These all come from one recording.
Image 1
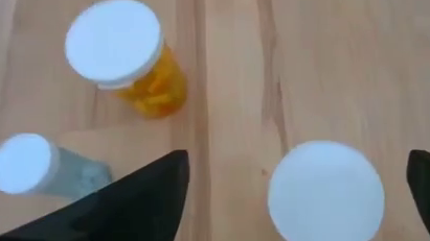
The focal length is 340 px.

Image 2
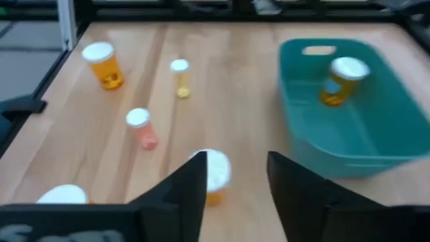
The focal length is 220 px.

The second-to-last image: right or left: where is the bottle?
left
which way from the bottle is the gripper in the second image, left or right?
left
